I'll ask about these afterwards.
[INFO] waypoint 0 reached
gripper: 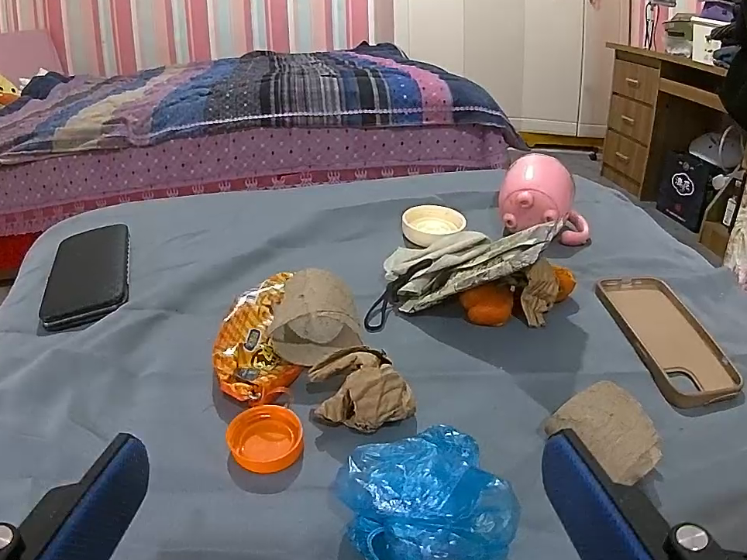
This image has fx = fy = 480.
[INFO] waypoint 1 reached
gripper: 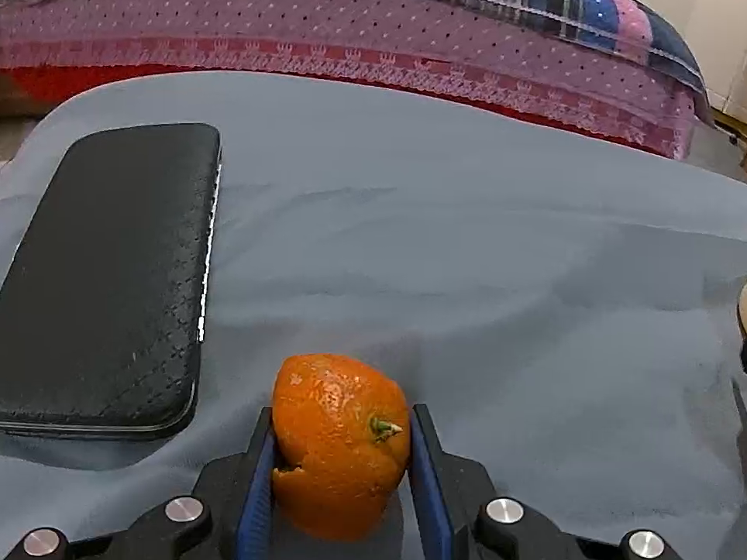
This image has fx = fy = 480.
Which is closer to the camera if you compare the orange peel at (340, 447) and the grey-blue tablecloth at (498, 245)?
orange peel
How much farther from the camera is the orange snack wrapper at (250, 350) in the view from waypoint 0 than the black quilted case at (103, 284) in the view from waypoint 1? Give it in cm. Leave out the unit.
15.1
